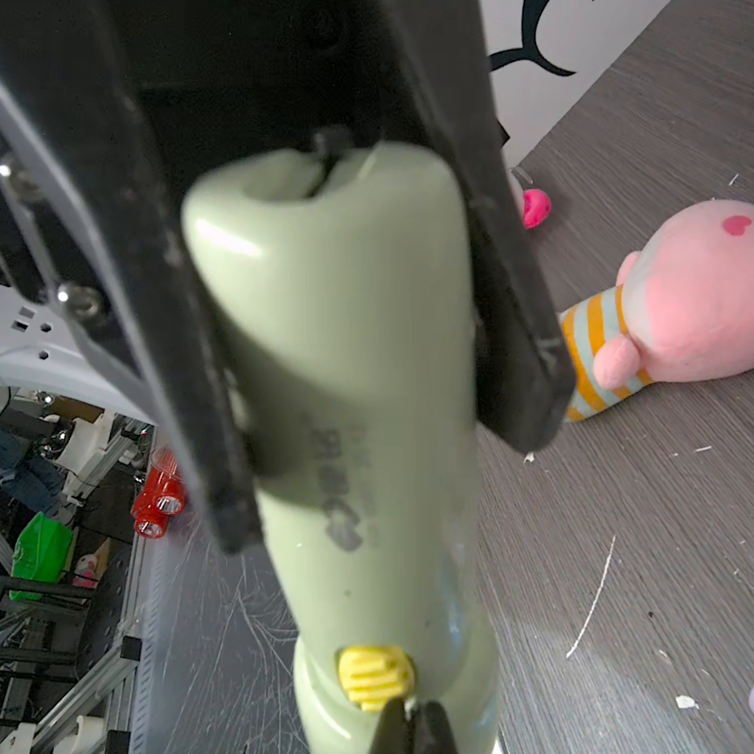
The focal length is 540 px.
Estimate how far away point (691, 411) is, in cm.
35.2
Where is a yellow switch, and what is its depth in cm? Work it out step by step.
Location: (375, 674)
Edge pixels: (338, 679), (415, 679)
Span in the image = 415 − 338 = 77 px
Physical span ≈ 1.3 cm
Depth = focal length × physical span ÷ span in the image = 540 × 1.3 ÷ 77 = 9.1 cm
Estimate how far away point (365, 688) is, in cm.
8.9
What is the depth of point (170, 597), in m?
0.762
